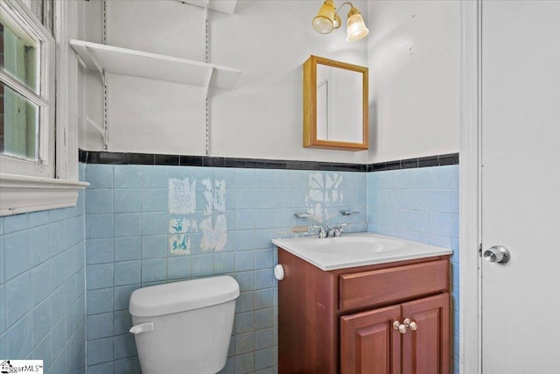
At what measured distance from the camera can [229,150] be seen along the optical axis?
1.40 meters

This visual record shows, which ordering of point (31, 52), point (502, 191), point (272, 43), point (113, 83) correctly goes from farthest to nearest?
point (272, 43) → point (113, 83) → point (502, 191) → point (31, 52)

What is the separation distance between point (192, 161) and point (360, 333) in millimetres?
1074

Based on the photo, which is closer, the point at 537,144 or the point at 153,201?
the point at 537,144

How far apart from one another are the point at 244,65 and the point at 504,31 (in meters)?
1.16

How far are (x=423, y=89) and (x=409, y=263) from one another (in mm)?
899

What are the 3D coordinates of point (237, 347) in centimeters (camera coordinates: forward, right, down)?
(138, -23, 86)

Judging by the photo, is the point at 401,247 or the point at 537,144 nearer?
the point at 537,144

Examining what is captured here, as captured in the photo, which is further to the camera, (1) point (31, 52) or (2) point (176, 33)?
(2) point (176, 33)

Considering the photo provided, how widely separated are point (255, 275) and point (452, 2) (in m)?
1.67

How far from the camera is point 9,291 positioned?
23.9 inches

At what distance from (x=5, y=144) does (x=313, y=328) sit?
3.91 ft

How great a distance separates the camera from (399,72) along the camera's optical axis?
149cm

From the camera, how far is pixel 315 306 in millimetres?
1073

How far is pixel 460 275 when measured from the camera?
1.17 m

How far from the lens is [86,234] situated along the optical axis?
1.14 m

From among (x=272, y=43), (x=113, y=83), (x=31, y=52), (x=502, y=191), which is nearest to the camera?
(x=31, y=52)

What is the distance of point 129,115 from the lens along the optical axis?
4.03 ft

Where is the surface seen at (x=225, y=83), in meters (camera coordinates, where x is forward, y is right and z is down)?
(1.33, -0.28, -0.53)

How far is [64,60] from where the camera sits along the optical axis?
97 cm

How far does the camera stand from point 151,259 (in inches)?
49.0

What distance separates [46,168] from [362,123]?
1557 mm

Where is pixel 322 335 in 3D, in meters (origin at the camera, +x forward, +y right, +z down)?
(1.03, 0.17, 0.59)
